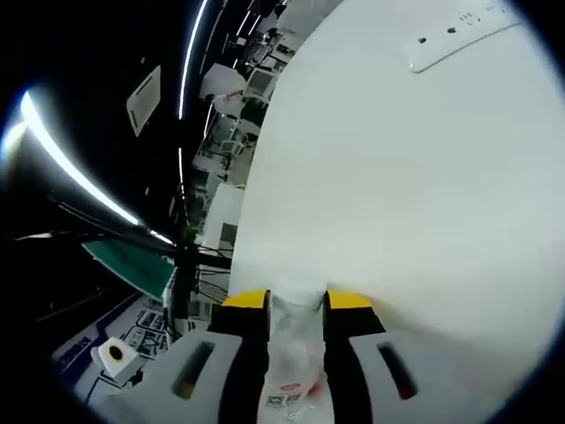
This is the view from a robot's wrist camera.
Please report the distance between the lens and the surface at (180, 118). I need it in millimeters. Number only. 4266
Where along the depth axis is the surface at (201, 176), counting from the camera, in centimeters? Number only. 506.9
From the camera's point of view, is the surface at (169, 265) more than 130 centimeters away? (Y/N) N
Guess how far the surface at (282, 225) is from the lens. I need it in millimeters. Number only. 227
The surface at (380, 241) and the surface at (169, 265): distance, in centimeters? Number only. 69.2
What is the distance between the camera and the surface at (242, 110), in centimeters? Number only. 310.0
